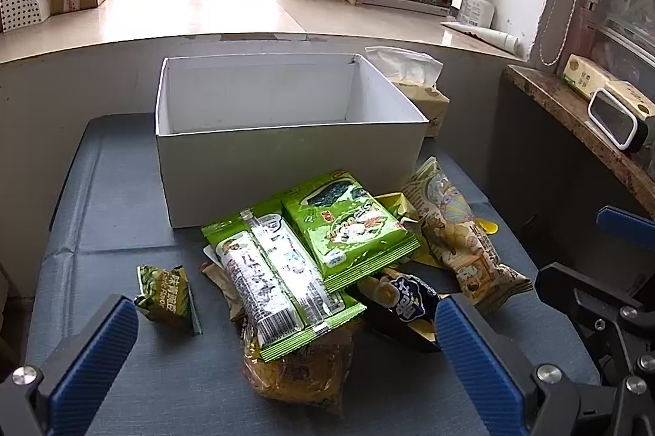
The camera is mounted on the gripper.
Planning a pinch grasp: is the small green packet @ (353, 237) narrower than the 3.6 cm finger gap?
(A) No (B) Yes
=> A
In this picture, how far from the camera is the small green packet @ (353, 237)?
(A) 28 cm (B) 46 cm (C) 17 cm
=> A
Please give distance of the small green packet @ (353, 237) from the white box @ (268, 139).
(A) 13 cm (B) 6 cm
=> A
